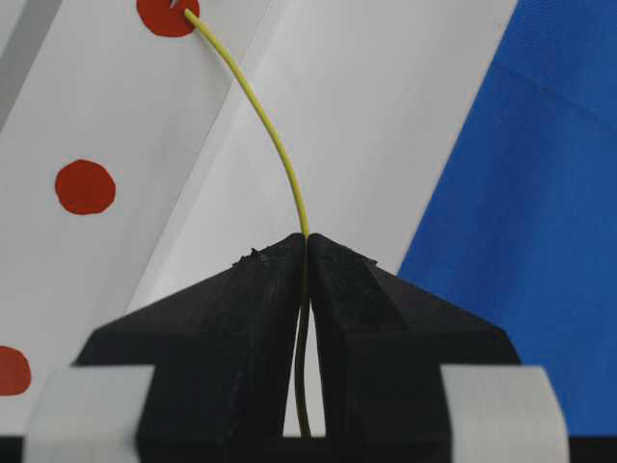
Prompt: Please report the distance between the lens and the point at column 191, row 167. I need it in millimeters. Answer in a sentence.
Response: That's 183 millimetres.

Prompt: Which is the closer of the two, the point at column 51, row 38 or the point at column 457, row 124? Tell me briefly.
Response: Looks like the point at column 51, row 38.

Prompt: The point at column 558, row 359 is less than 110 millimetres from camera, true? Write 1 for yes and 0 for no.
Response: 0

Prompt: In this image, is the point at column 24, row 36 over 100 millimetres away from the camera? Write 1 for yes and 0 for no.
Response: 1

Prompt: Depth of the point at column 189, row 171 from the viewer, in millimeters? Answer in a sentence.
Response: It's roughly 183 millimetres from the lens.

Prompt: Next, the distance between the point at column 24, row 36 and the point at column 558, row 359. I need it in millimeters. Tell me briefly.
Response: Looks like 234 millimetres.

